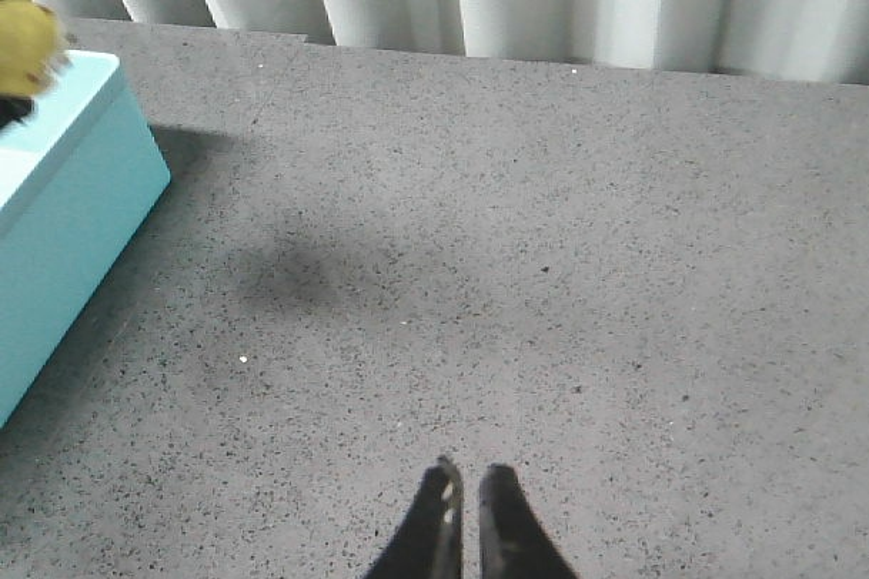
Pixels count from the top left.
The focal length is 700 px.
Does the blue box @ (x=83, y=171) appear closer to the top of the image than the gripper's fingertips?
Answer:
yes
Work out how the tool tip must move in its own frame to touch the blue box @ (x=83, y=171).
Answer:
237 mm to the left / 6 mm up / 362 mm forward
